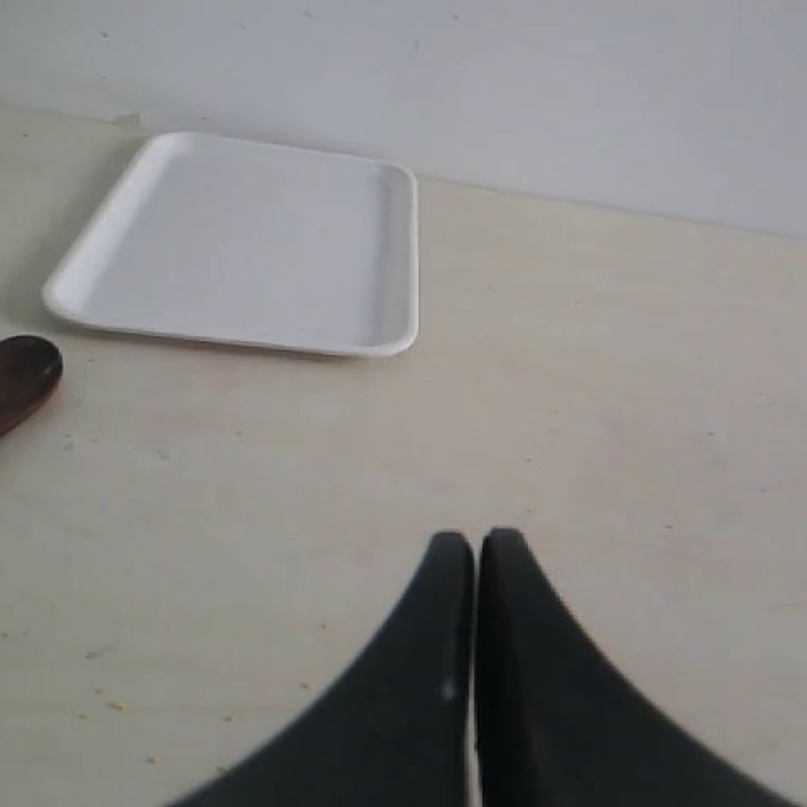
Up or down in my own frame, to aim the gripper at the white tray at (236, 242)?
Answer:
down
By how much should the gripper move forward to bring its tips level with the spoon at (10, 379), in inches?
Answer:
~9.8in
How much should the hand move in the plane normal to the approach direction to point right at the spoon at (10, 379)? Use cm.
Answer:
left 20.9cm, down 6.3cm
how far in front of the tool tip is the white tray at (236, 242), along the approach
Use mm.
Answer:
~422mm
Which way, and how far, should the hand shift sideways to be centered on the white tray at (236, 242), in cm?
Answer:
left 15.2cm
